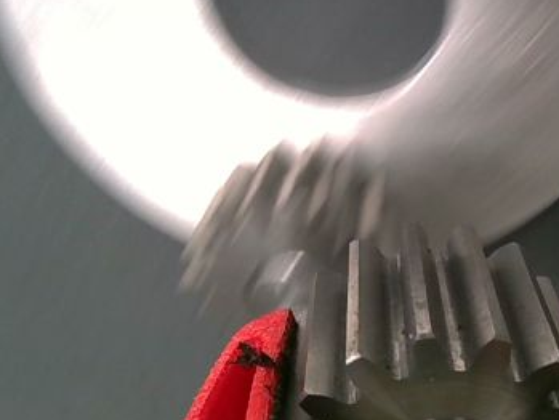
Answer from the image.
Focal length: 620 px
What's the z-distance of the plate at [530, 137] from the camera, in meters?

About 0.127 m

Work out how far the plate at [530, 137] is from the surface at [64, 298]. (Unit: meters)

About 0.139 m

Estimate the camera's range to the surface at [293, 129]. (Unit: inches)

About 5.4 in

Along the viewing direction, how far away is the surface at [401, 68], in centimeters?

About 13.0 cm

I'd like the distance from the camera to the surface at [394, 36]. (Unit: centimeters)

About 12.7 cm

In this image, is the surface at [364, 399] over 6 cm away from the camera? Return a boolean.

True

